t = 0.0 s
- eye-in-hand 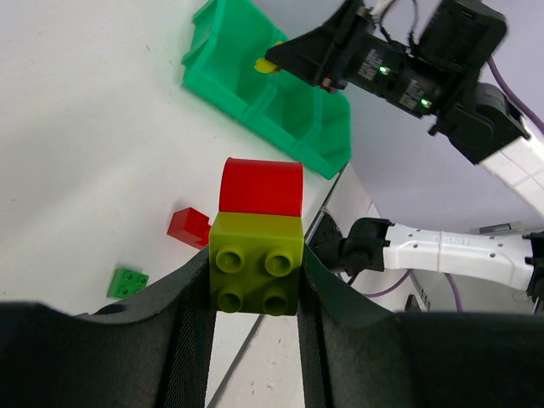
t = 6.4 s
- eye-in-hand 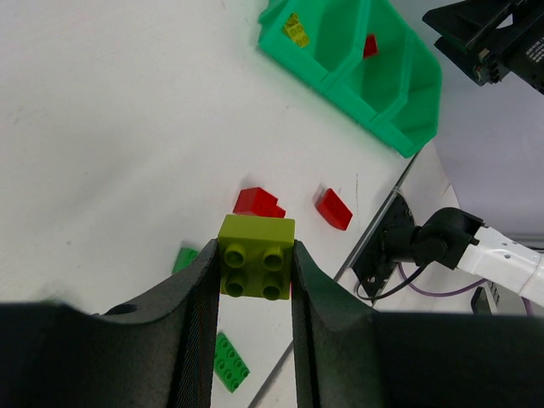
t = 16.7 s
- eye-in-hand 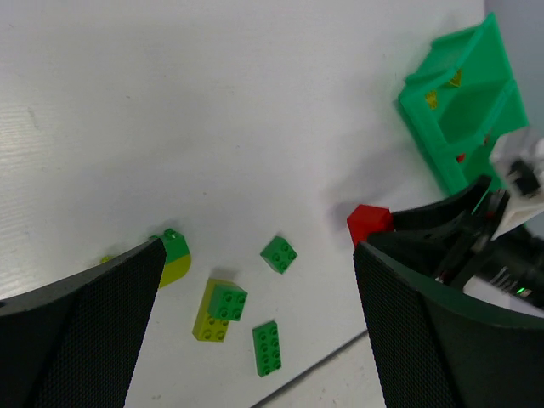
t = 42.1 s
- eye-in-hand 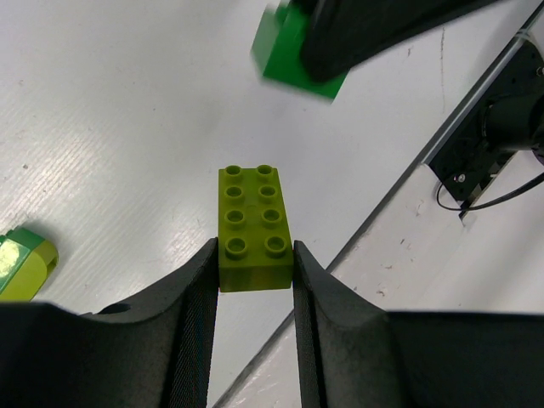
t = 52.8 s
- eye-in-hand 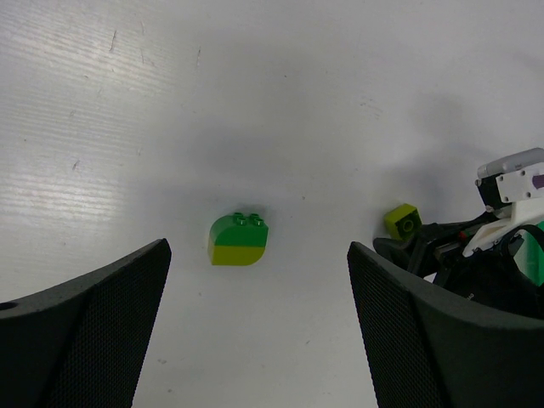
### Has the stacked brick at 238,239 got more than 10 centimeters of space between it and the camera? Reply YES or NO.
YES

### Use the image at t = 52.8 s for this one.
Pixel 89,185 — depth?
27.7 centimeters

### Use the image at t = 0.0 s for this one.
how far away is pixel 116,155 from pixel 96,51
13.3 centimeters

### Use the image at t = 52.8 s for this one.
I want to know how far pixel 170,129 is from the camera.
28.3 centimeters

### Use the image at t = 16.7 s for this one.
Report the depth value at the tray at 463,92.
56.1 centimeters

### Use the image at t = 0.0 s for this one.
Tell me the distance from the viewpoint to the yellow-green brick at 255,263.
11.7 centimeters

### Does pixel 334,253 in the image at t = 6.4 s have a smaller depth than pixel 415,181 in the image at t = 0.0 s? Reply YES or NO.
YES

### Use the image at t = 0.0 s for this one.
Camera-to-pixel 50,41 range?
36.2 centimeters

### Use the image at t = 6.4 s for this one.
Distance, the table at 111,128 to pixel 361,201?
40.1 centimeters

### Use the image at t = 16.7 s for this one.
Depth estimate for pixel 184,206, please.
34.4 centimeters

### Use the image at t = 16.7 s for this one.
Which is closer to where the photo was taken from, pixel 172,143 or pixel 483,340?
pixel 483,340

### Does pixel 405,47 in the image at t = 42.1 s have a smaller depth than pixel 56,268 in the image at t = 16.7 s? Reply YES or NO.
NO

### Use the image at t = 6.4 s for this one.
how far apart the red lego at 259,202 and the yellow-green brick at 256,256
26.2 centimeters

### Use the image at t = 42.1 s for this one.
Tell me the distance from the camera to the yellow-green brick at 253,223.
14.4 centimeters

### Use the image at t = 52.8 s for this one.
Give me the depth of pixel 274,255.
34.7 centimeters

